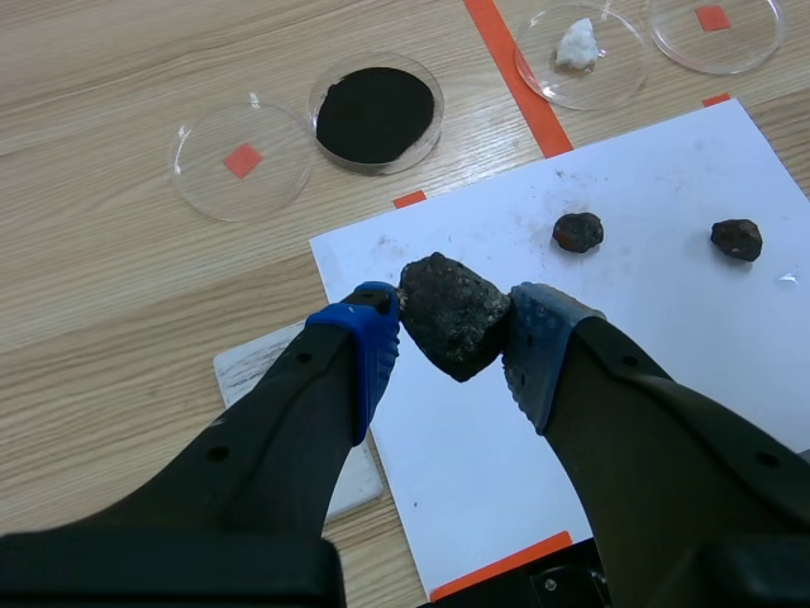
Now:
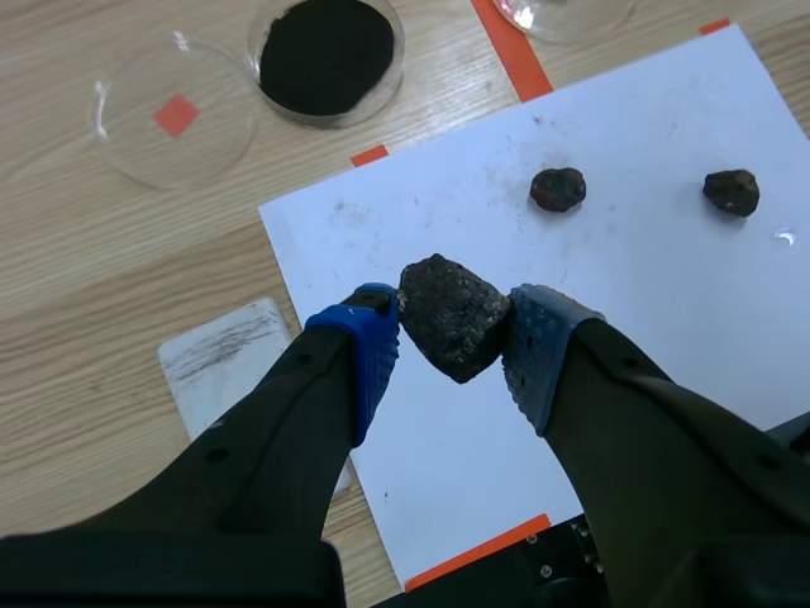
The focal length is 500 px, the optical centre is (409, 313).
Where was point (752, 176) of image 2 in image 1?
[755, 225]
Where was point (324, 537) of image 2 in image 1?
[355, 543]
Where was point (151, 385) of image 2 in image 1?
[203, 393]
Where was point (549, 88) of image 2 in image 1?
[570, 146]
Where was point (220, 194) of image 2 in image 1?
[276, 228]
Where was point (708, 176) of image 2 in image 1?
[715, 225]
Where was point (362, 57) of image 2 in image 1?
[406, 117]
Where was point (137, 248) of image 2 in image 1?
[200, 272]
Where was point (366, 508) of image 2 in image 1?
[396, 517]
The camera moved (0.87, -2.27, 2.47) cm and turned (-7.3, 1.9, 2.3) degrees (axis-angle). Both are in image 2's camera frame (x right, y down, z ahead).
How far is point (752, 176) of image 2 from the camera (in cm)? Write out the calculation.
In image 1: (755, 225)
Lens distortion: small
With the camera's turn undone = (755, 225) rotated by (7.3, -1.9, -2.3) degrees = (737, 146)
Disparity in y = 146 - 176 = -30 px
Pixels from centre = 146 - 313 = -167 px
Depth = (focal length * move down - pixels from centre * move ahead) / disparity = (500 * (-2.27) - (-167) * 2.47) / (-30) = (-1135 - (-412.49)) / (-30) = -722.51 / (-30) = 24.1 cm
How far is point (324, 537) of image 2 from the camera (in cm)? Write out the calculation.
In image 1: (355, 543)
Lens distortion: small
With the camera's turn undone = (355, 543) rotated by (7.3, -1.9, -2.3) degrees = (349, 473)
Disparity in y = 473 - 537 = -64 px
Pixels from centre = 473 - 313 = 160 px
Depth = (focal length * move down - pixels from centre * move ahead) / disparity = (500 * (-2.27) - 160 * 2.47) / (-64) = (-1135 - 395.2) / (-64) = -1530.2 / (-64) = 23.9 cm
